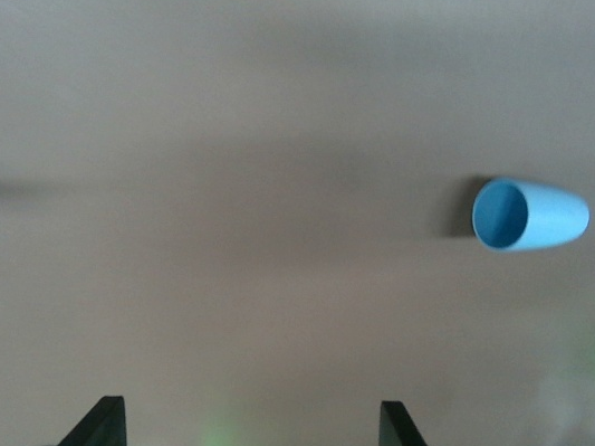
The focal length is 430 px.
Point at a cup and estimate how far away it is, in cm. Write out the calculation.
Pixel: (546, 215)
Opposite edges: (471, 214), (589, 214)
Apparent size = 589 - 471 = 118 px
Physical size: about 12.7 cm
Depth = focal length * physical size / apparent size = 430 * 12.7 / 118 = 46.3 cm
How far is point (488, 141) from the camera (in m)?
0.472
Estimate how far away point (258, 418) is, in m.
0.625
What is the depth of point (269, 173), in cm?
44.2
